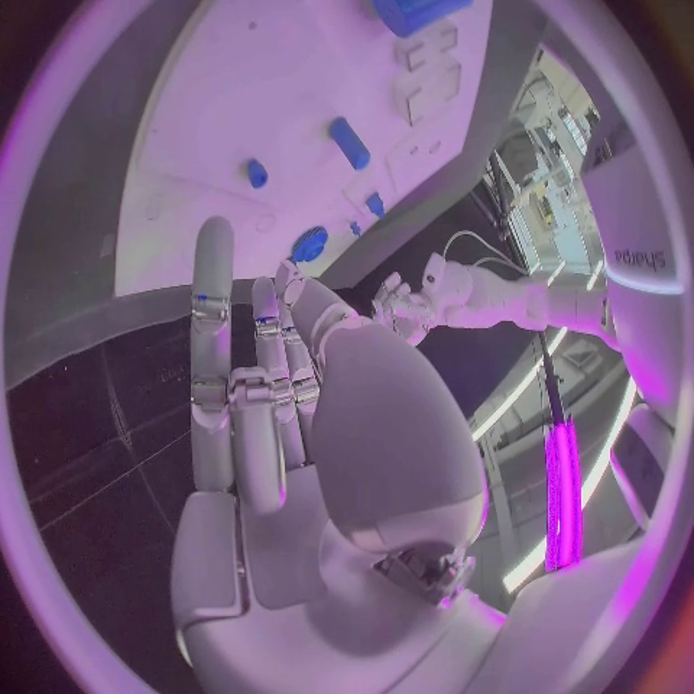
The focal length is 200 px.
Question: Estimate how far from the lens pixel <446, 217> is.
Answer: 0.673m

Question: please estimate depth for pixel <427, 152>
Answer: 0.226m

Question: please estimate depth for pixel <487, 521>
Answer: 1.654m

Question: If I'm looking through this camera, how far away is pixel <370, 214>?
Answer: 0.333m

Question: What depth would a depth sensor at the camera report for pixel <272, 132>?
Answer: 0.108m

